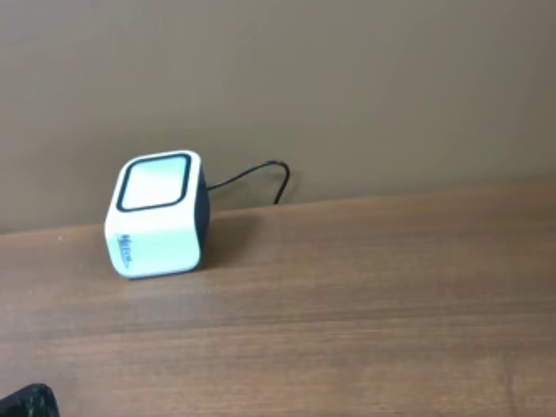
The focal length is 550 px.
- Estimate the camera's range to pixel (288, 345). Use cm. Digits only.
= 40.8
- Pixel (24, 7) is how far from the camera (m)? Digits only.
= 0.615
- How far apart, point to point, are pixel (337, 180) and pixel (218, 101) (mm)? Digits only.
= 163
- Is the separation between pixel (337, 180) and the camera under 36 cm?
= No.
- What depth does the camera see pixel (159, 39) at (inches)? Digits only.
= 23.8
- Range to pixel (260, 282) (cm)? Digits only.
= 50.0
